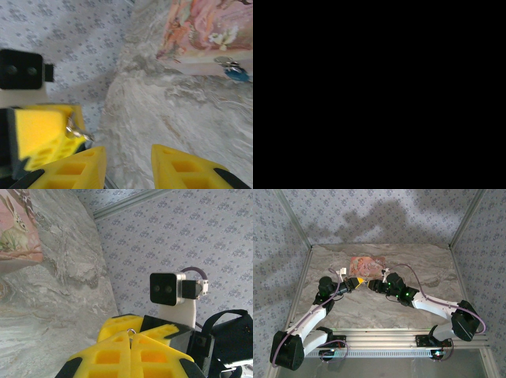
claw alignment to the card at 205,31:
right: 113 mm, then up: 60 mm
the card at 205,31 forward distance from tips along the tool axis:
169 mm
